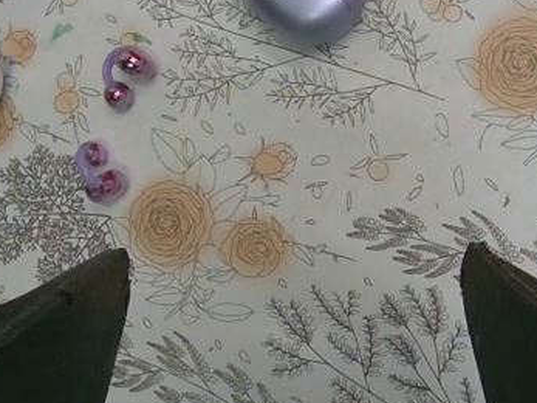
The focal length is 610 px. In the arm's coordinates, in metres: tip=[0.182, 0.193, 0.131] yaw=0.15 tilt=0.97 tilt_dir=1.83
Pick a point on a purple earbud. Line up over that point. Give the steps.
Purple earbud: pixel (109, 185)
Going straight down, the gripper lands at: (343, 252)
Error right in the image ≈ -0.104 m
Error up in the image ≈ 0.030 m
Image right, in the arm's axes = (cos(yaw), sin(yaw)) = (cos(0.15), sin(0.15)) = (0.989, 0.149)
Image up, in the arm's axes = (-sin(yaw), cos(yaw)) = (-0.149, 0.989)
Move = error right × image right + error up × image up = -0.104 × (0.989, 0.149) + 0.030 × (-0.149, 0.989) = (-0.107, 0.014) m
New position = tip + move = (0.182, 0.193) + (-0.107, 0.014) = (0.075, 0.207) m
Length of the move = √((-0.107)² + 0.014²) = 0.108 m
Lined up before the move (within 0.02 m)? 0.108 ≥ 0.02, so no
